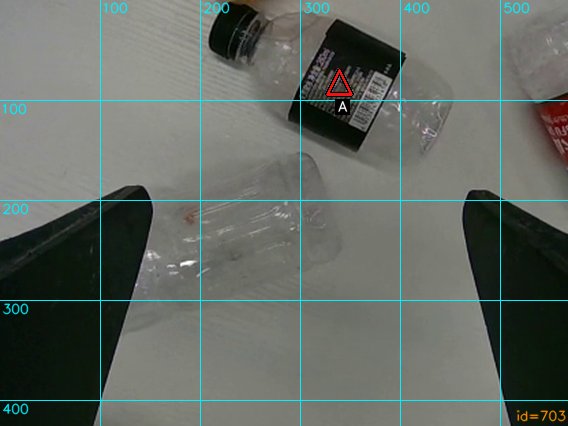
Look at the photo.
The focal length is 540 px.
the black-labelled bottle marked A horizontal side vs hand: Right.
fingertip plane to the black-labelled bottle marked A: 11.0 cm.
